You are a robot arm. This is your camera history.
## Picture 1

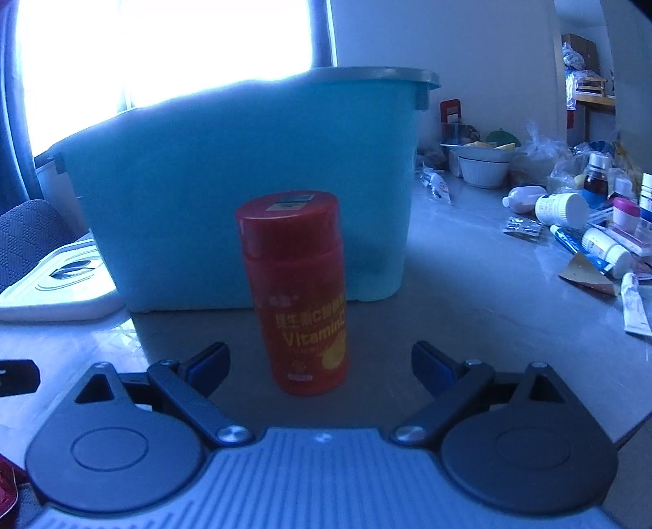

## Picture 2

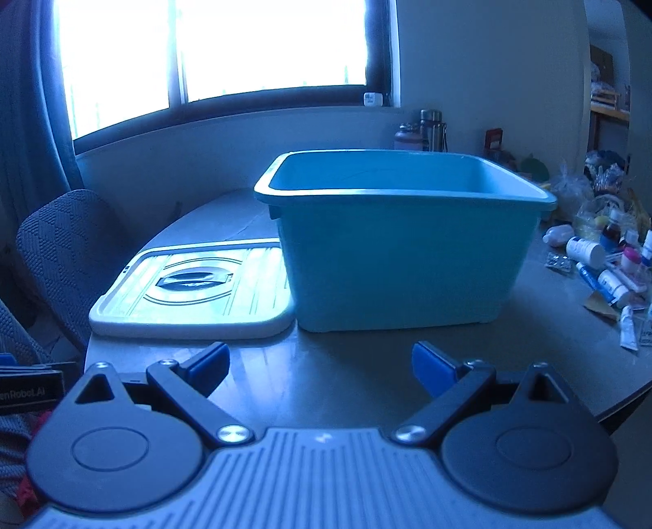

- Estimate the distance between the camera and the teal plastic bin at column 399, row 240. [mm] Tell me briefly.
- Close to 275 mm.
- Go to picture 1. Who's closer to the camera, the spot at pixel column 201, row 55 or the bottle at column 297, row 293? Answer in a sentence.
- It's the bottle at column 297, row 293.
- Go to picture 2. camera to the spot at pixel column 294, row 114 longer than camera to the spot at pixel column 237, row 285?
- yep
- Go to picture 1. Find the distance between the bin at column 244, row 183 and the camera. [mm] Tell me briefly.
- Looks like 187 mm.
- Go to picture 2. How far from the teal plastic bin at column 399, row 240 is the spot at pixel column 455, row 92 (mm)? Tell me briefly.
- Roughly 801 mm in a straight line.
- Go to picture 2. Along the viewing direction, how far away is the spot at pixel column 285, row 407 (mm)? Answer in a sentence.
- I'd estimate 269 mm.
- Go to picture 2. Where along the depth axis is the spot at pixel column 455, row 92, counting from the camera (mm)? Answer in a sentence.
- The depth is 763 mm.
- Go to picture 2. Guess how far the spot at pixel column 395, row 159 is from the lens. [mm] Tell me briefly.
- 431 mm from the camera.
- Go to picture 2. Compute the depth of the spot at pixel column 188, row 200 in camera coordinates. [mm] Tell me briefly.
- Estimated at 940 mm.
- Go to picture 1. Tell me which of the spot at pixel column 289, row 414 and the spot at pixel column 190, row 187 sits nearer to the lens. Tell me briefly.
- Going with the spot at pixel column 289, row 414.
